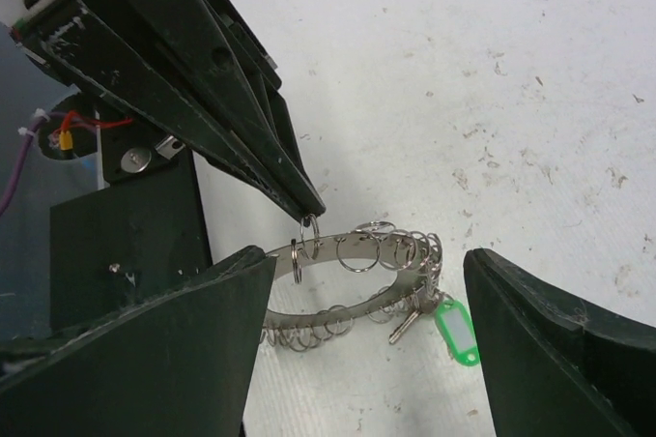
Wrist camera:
- Would a sideways shift to the camera's right take the gripper away from or toward the green tag at column 453, row 320?
[A] toward
[B] away from
- A
- Is the strip of image to the left of the silver key at column 427, row 304 wider than the strip to its right?
[A] no
[B] yes
- B
